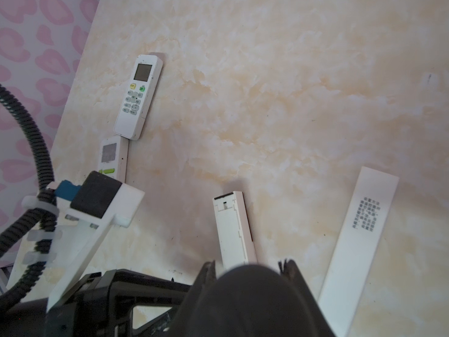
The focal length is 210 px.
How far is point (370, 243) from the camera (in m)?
0.173
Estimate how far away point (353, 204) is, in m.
0.183
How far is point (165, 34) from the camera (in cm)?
35.1
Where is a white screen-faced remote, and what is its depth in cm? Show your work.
Location: (139, 92)
Edges: (124, 137), (151, 55)
Size in pixels = sqrt((151 - 124)**2 + (137 - 55)**2) = 86 px
Real size ~ 13.0 cm
Depth = focal length * real size / size in pixels = 210 * 13.0 / 86 = 31.7 cm
